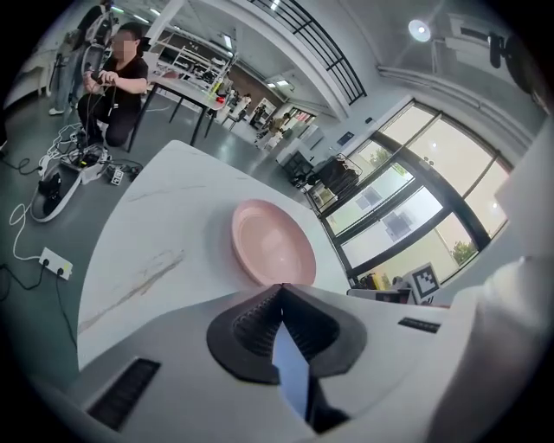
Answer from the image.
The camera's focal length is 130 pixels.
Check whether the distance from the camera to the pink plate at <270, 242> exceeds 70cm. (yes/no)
No.

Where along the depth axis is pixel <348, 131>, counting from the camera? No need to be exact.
Around 301cm.

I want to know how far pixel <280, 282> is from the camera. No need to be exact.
Around 27cm.

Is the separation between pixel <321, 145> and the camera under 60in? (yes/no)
No.

